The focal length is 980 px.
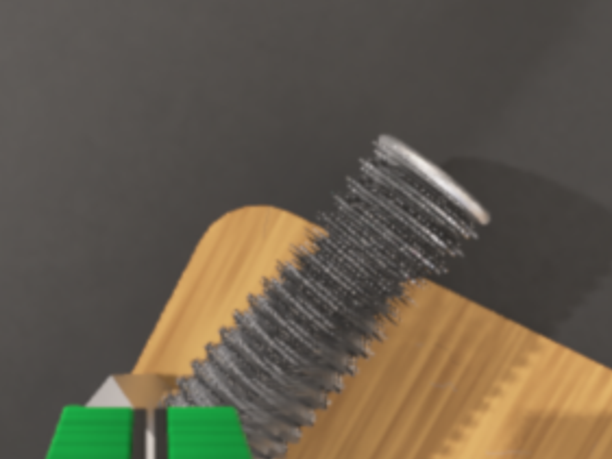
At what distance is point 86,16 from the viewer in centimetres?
14.4

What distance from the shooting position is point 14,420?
15.5 centimetres

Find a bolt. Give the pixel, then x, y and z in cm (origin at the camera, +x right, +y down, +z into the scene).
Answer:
(314, 316), at (0.1, 1.2, 13.7)

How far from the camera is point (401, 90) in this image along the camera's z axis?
15.6 centimetres

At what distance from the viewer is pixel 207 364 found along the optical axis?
5.64 inches

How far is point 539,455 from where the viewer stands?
17.5cm

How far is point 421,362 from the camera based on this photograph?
167 millimetres

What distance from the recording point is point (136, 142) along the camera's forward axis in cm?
14.9

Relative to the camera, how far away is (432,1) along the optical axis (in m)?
0.154
